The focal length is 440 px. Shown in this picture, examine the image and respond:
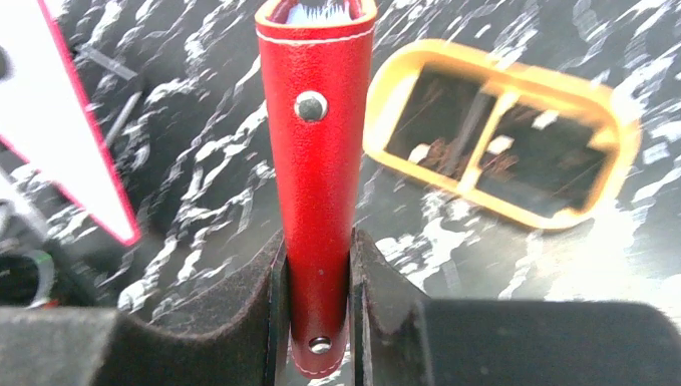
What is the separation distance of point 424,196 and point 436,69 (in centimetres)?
10.8

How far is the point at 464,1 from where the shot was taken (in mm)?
391

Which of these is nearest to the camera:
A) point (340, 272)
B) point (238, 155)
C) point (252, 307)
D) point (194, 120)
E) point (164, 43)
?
point (252, 307)

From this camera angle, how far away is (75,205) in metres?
0.51

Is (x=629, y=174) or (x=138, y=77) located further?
(x=138, y=77)

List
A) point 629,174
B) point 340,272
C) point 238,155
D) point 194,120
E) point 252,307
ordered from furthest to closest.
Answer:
point 194,120
point 238,155
point 629,174
point 340,272
point 252,307

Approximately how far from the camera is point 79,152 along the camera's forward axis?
0.37m

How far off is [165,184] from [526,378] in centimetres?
48.1

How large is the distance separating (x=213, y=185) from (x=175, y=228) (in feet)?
0.20

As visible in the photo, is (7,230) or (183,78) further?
(7,230)

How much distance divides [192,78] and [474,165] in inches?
12.78

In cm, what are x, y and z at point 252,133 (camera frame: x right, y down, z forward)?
(-8.9, -6.0, 44.2)

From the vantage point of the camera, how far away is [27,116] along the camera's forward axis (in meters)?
0.41

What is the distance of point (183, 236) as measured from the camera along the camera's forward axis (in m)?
0.45

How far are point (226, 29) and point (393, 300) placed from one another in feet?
1.54

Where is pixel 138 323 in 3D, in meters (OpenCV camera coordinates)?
(-0.018, 0.011, 0.038)

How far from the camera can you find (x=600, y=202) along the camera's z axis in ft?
1.03

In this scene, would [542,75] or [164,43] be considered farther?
[164,43]

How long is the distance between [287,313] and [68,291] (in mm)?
468

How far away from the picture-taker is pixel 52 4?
0.60 metres

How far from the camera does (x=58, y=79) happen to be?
310 millimetres

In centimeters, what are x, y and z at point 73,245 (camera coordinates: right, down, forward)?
(-30.4, 5.9, 49.5)

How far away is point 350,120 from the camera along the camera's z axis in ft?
0.31
